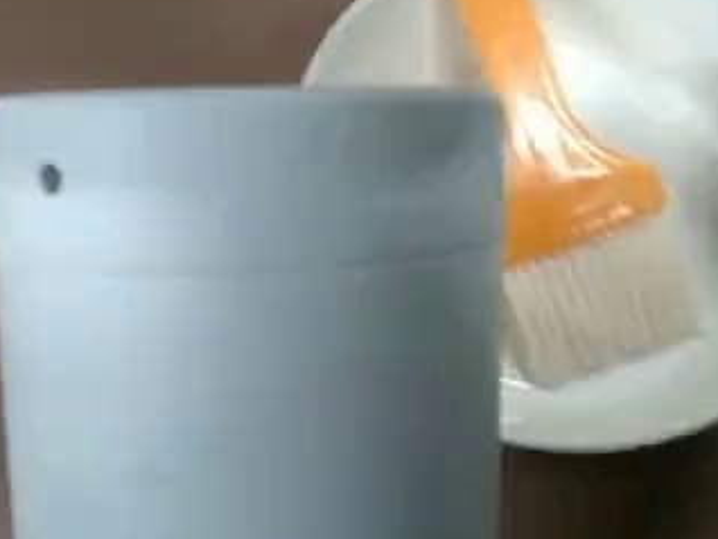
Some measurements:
For this image, determine the depth of pixel [292, 48]. Report lengths in centimeters.
about 24.7 centimeters

Compute the depth of pixel [129, 228] in camera coordinates. Report lengths in centimeters.
about 7.7 centimeters

which is nearer, pixel [342, 107] or pixel [536, 93]
pixel [342, 107]

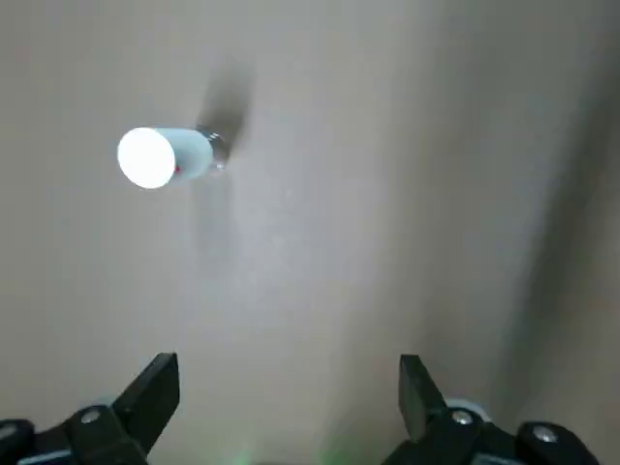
For this image, determine the depth of the oil pot near [159, 157]. Report lengths in centimeters.
about 37.2 centimeters

Compute the depth of pixel [118, 354] in camera coordinates. Report lengths in centimeters.
about 64.6 centimeters

which is nearer, pixel [410, 426] or pixel [521, 185]
pixel [410, 426]

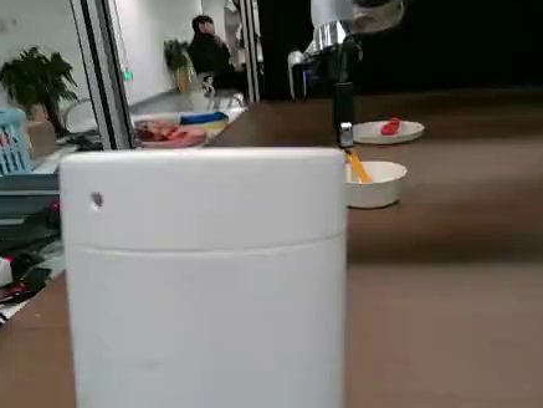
For this image, determine the depth of the oil pot near [205, 331]. Report lengths in centimeters.
about 8.2 centimeters

Compute the depth of pixel [132, 376] in camera coordinates. Report lengths in centimeters.
about 8.5 centimeters

which is nearer, pixel [82, 370] or pixel [410, 173]
pixel [82, 370]

